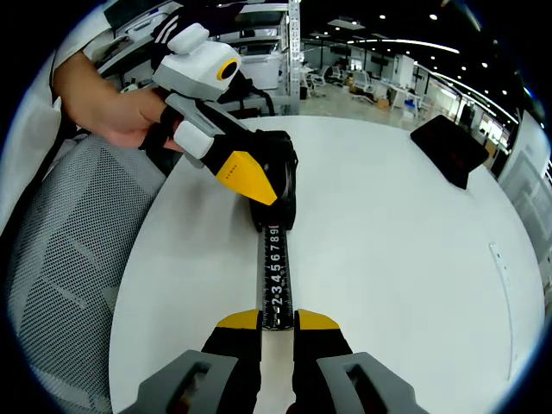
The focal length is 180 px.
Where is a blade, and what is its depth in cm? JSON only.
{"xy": [274, 277], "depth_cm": 14.4}
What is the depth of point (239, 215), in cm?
21.9
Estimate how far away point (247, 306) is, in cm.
14.9
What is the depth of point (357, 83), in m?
3.144
